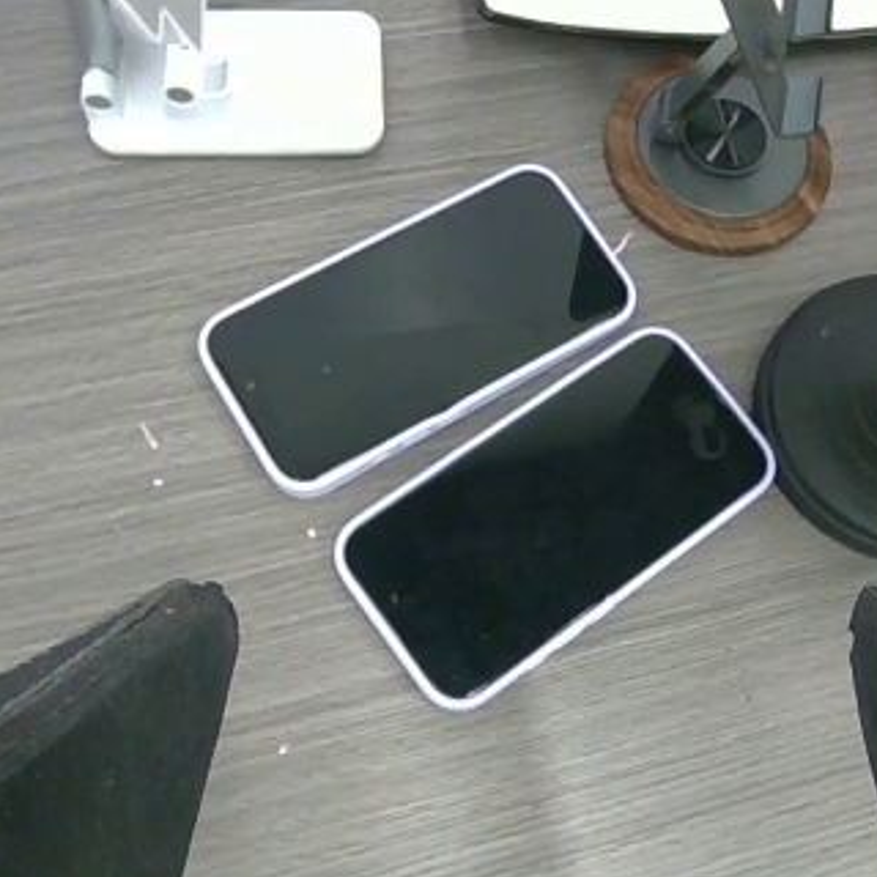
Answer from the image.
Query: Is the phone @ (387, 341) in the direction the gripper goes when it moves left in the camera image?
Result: Yes.
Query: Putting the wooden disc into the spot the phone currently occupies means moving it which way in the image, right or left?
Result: Left.
